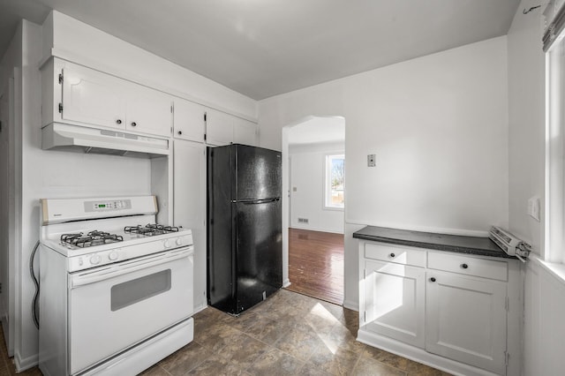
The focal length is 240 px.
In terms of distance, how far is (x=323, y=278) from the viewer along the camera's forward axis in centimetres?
338

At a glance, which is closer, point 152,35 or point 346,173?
point 152,35

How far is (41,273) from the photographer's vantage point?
1.68 meters

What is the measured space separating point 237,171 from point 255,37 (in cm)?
117

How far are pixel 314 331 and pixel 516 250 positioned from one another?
5.27 ft

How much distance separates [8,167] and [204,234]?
1636mm

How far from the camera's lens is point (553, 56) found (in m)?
1.17

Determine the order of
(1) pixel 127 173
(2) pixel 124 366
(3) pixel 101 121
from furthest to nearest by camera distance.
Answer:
(1) pixel 127 173
(3) pixel 101 121
(2) pixel 124 366

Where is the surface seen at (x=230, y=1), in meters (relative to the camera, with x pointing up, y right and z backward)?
(1.21, -0.34, -1.58)

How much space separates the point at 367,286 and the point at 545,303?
1033mm

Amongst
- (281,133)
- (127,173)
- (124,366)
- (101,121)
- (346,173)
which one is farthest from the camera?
(281,133)

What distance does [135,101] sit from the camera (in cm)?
208

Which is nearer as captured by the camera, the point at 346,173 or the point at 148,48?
the point at 148,48

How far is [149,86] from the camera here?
85.8 inches

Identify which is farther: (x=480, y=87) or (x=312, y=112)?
(x=312, y=112)

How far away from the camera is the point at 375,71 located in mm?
2492

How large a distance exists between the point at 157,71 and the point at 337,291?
3.06 meters

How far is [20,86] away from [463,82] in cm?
343

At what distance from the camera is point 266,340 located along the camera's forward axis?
2045 millimetres

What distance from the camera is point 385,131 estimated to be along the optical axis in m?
2.43

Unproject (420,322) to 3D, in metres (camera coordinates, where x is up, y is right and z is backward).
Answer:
(-0.99, 1.02, -1.79)

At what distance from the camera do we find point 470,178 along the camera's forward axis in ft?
6.71

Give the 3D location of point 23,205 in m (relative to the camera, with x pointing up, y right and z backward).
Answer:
(-0.12, -1.79, -1.68)
